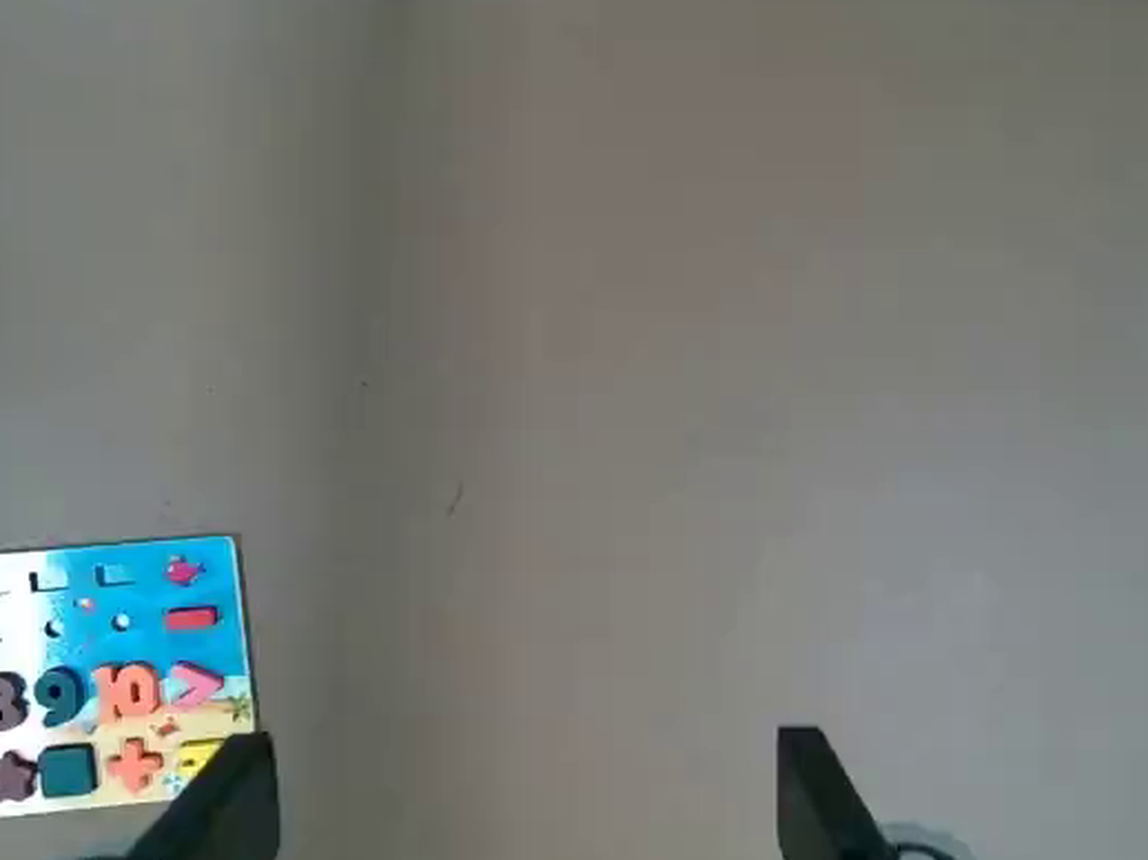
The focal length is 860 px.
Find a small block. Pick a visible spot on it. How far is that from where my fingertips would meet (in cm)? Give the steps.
Where the fingertips would meet: at (534, 734), depth ~ 15.6 cm
Small block: at (69, 763), depth ~ 57.5 cm
Ahead = object depth - fingertip depth = 57.5 - 15.6 = 41.9 cm
Right of the fingertips ~ -33.7 cm
Down from the fingertips ~ 16.8 cm
Straight-line distance = sqrt(ahead**2 + right**2 + down**2) = sqrt(41.9**2 + (-33.7)**2 + 16.8**2) = 56.3 cm
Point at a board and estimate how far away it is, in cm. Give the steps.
Pixel: (58, 679)
Opposite edges: (45, 551), (66, 809)
Span in pixels = sqrt((66 - 45)**2 + (809 - 551)**2) = 259 px
True span ~ 17.7 cm
Depth = focal length * true span / span in pixels = 860 * 17.7 / 259 = 58.8 cm
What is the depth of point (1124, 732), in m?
0.613
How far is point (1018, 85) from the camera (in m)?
0.590
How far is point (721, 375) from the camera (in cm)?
59.0
